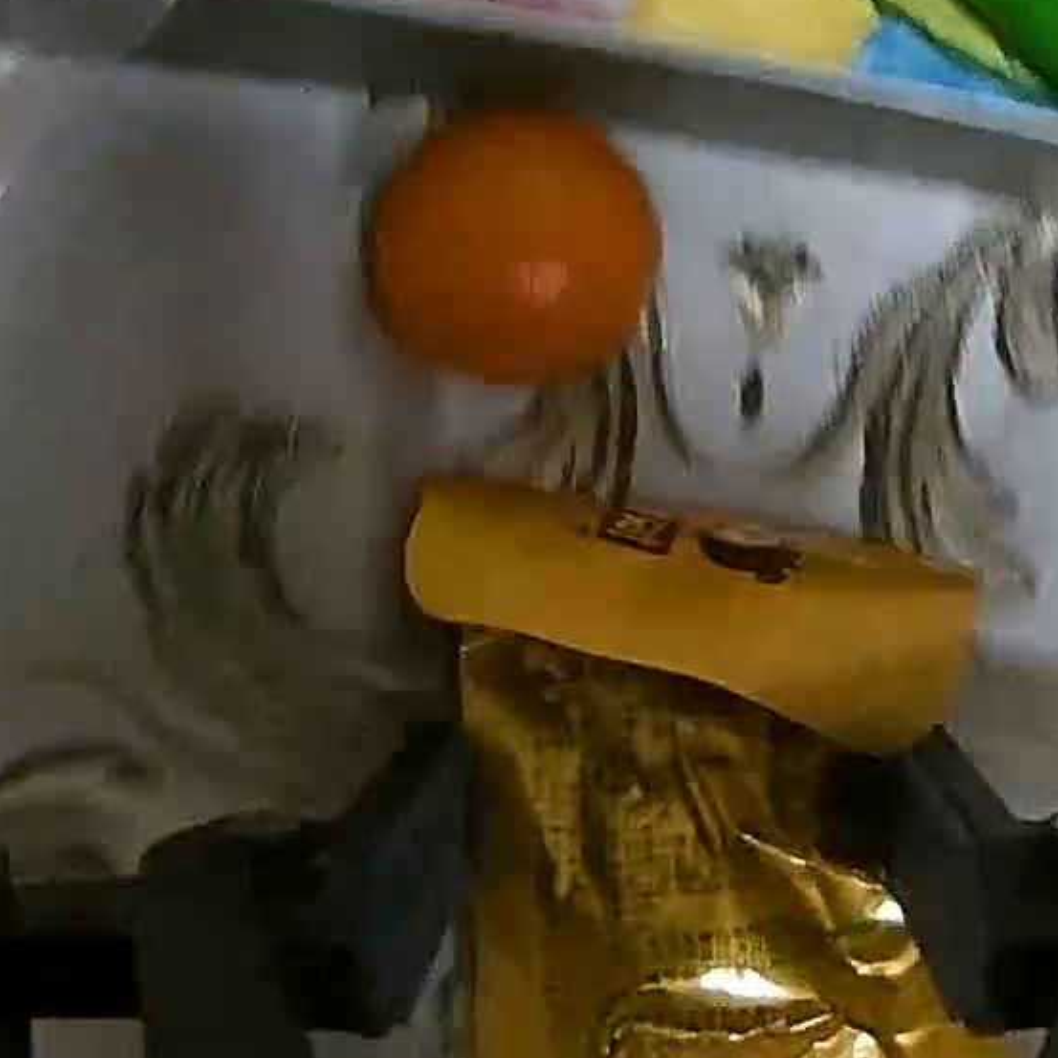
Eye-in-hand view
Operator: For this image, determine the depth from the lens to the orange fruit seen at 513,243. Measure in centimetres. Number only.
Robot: 15.9
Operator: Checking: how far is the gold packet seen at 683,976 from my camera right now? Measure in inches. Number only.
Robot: 5.2
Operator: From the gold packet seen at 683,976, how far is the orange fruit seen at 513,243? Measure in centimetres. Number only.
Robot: 8.2
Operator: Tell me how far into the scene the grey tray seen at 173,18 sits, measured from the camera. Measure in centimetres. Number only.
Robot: 15.1
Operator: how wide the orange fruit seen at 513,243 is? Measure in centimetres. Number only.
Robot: 3.4
